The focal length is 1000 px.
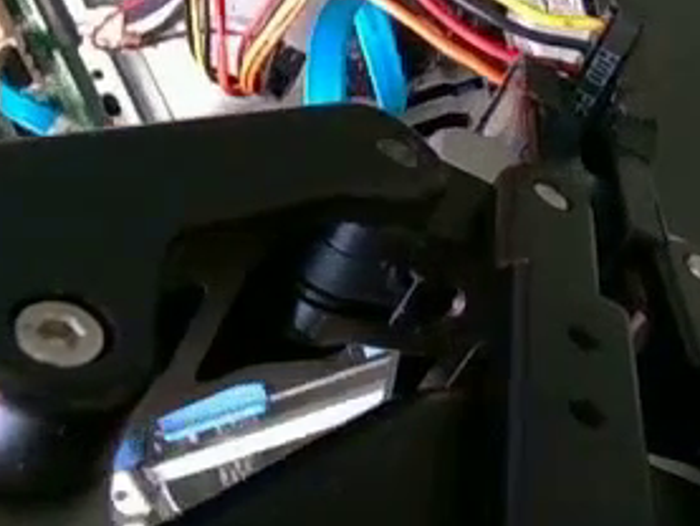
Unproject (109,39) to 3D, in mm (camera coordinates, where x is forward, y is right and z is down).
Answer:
(351, -80, -76)

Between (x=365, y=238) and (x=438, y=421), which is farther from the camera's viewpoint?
(x=365, y=238)

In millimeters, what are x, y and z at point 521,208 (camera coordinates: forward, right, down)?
(111, 19, -6)

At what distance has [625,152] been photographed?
148 millimetres

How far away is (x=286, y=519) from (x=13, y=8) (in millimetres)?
316

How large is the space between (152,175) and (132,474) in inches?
6.99

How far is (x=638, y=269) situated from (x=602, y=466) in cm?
5.7

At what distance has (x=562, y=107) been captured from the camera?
0.487 ft

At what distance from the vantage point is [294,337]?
113 mm

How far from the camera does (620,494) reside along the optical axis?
0.075 meters

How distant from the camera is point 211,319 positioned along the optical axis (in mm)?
101

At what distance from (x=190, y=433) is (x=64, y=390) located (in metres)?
0.187

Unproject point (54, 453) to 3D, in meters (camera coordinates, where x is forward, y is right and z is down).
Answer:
(0.072, -0.020, 0.013)

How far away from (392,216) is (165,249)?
3.0 cm

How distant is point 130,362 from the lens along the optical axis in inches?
2.94

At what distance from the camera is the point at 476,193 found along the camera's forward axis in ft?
0.395

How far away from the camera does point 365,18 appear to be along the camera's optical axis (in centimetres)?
24.2

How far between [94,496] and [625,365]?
4.6cm

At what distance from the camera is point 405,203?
0.354ft
